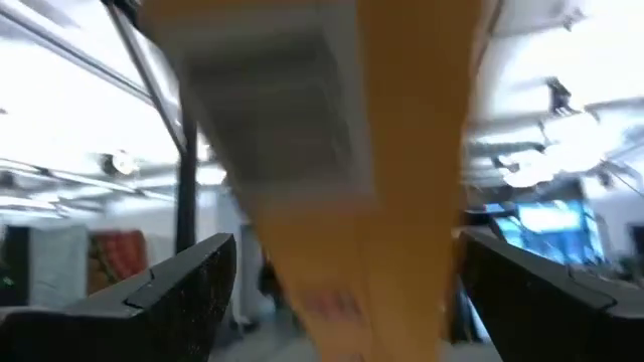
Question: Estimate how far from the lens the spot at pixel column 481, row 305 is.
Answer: 9.3 centimetres.

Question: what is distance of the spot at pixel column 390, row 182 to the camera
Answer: 6.4 centimetres.

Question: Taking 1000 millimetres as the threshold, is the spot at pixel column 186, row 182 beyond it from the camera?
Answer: No.

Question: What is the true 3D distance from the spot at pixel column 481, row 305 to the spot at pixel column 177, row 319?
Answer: 8.1 centimetres.

